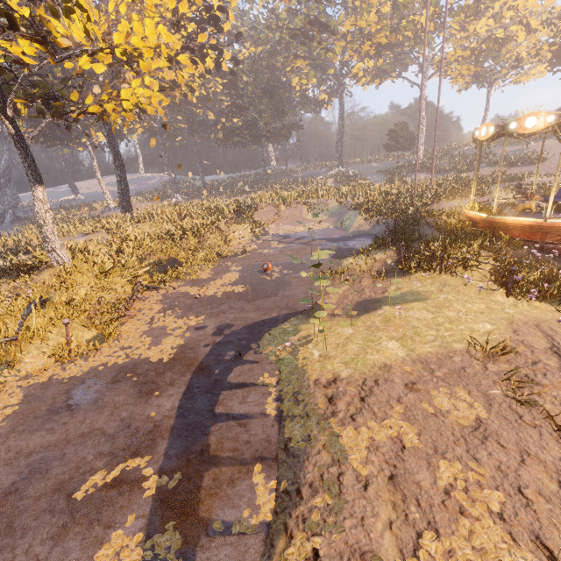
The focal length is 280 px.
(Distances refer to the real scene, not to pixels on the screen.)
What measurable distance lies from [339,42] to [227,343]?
155 ft

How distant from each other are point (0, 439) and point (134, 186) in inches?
3404

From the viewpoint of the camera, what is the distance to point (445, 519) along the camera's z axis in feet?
10.7

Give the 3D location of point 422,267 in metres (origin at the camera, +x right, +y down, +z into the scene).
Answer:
(5.14, -0.46, 10.12)

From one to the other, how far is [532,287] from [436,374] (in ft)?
16.1

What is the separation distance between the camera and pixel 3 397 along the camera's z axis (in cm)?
682

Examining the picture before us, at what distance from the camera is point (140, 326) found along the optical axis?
9.64 metres

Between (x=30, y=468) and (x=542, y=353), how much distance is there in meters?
9.95

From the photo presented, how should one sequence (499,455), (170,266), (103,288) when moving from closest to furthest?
(499,455) → (103,288) → (170,266)

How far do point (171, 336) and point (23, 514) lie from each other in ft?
16.1

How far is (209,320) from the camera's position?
960cm

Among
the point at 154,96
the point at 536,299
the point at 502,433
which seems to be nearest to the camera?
the point at 502,433

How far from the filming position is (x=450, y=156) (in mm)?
44156

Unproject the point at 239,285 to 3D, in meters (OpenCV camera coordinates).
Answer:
(-1.81, 0.21, 12.45)

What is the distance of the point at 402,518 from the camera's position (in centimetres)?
332

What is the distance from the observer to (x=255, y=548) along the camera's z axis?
3576 mm

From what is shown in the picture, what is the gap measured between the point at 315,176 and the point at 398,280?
4636 cm

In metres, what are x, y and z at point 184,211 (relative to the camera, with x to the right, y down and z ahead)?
(-8.65, -6.20, 25.27)

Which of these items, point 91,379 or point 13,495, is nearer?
point 13,495

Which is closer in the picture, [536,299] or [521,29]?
[536,299]

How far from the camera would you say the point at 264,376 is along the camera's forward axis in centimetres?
662

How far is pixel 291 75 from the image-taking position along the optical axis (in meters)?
55.1

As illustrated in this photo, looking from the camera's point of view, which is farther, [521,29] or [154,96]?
[521,29]
